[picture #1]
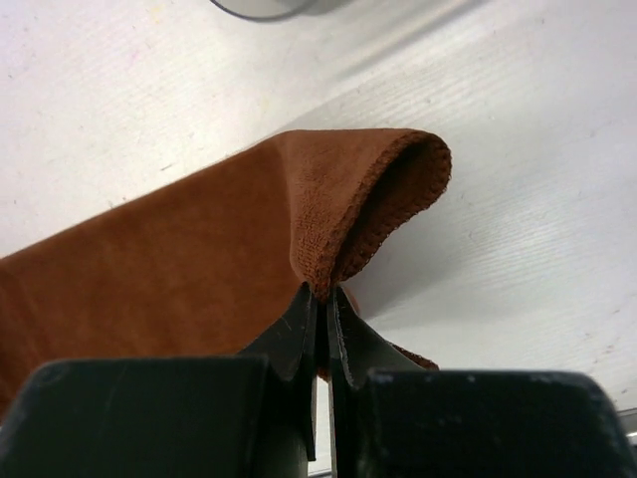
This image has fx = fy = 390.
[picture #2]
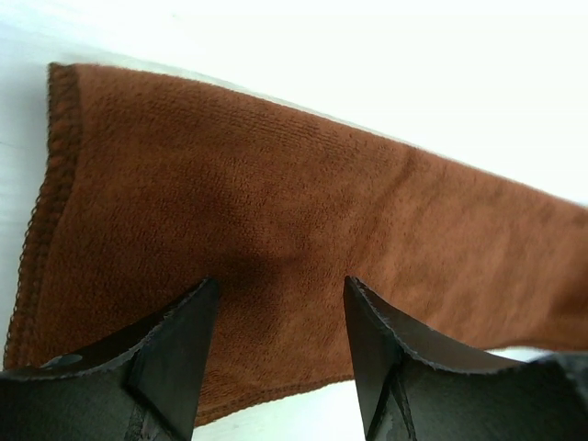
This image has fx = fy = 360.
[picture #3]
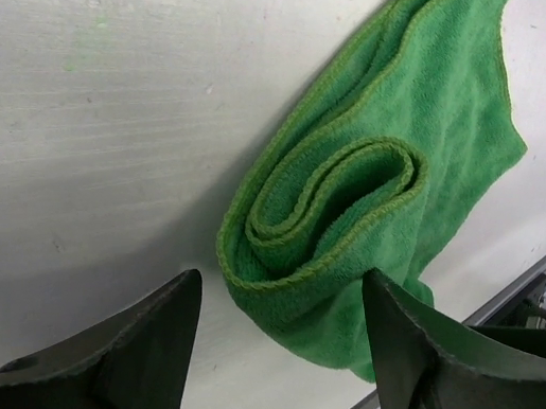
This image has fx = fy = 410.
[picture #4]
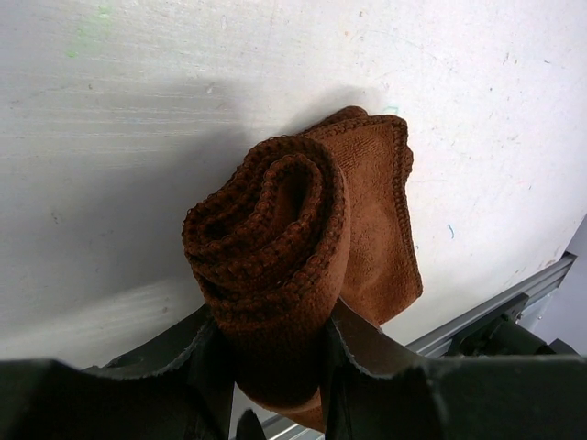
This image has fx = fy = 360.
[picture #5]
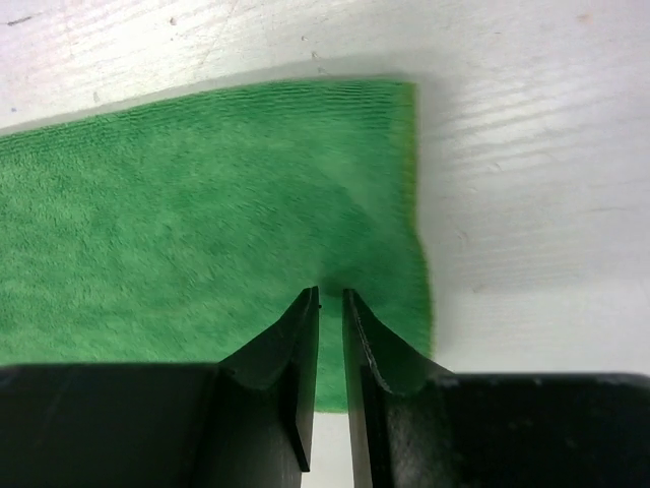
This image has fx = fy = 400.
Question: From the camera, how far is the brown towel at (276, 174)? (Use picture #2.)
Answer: approximately 14.1 cm

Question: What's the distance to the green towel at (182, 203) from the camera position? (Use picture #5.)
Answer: approximately 14.5 cm

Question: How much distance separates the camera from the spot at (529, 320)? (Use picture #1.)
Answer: approximately 25.7 cm

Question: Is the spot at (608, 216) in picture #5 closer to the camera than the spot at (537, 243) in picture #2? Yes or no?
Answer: yes

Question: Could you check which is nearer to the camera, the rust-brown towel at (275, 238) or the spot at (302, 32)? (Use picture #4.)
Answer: the rust-brown towel at (275, 238)

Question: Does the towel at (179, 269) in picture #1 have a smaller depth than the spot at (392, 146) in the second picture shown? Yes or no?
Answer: no

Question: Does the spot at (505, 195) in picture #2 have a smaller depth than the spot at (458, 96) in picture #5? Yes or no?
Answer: no

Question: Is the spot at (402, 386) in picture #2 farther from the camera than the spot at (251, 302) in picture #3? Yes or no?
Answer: no

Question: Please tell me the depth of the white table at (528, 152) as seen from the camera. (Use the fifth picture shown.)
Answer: approximately 12.3 cm

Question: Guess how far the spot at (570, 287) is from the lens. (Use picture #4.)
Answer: approximately 68.0 cm

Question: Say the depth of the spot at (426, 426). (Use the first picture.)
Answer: approximately 3.0 cm

